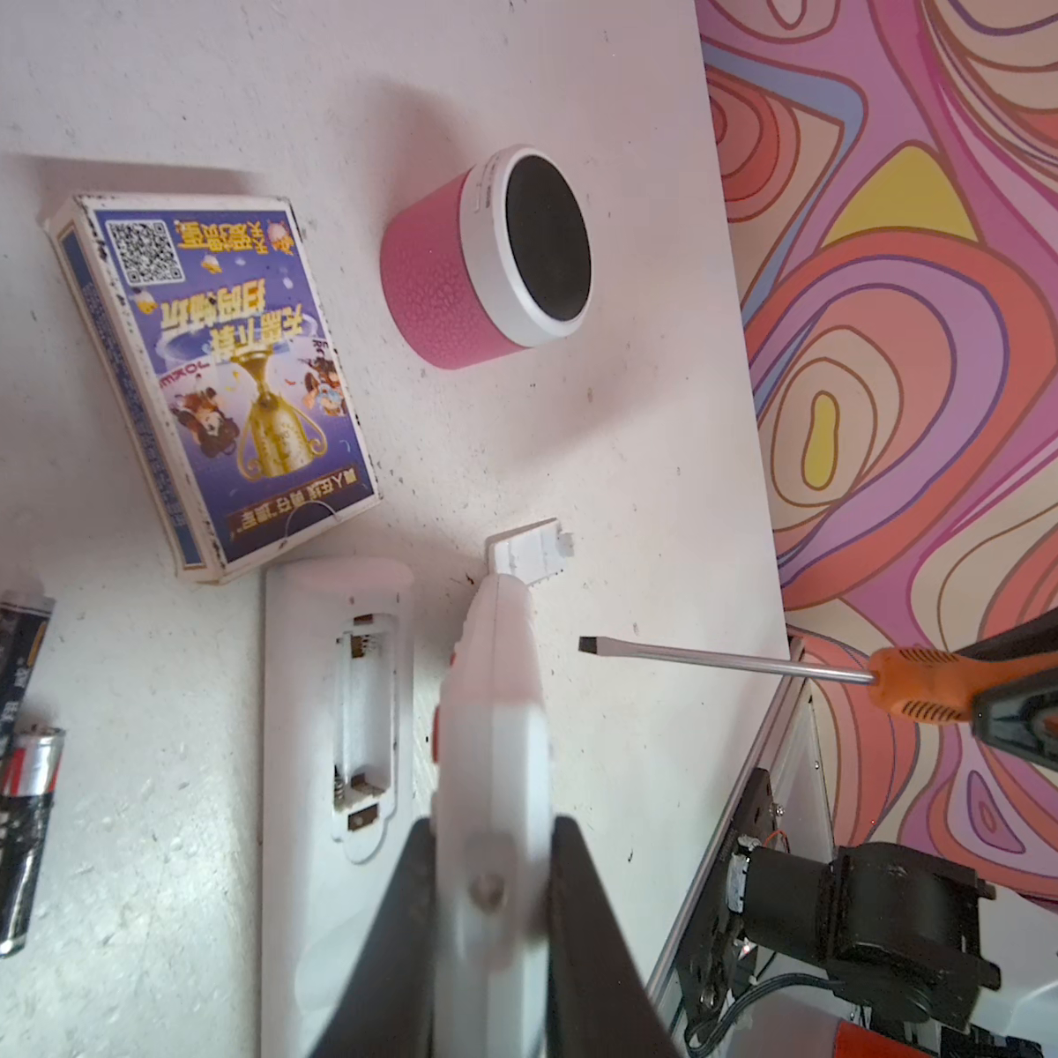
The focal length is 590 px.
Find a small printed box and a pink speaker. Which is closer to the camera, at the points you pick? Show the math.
Small printed box: at (184, 270), depth ≈ 14.9 cm
Pink speaker: at (484, 251), depth ≈ 19.2 cm
Compare the depths: 14.9 < 19.2
Closer: small printed box
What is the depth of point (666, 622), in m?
0.40
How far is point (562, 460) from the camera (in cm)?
31.2
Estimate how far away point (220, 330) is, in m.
0.15
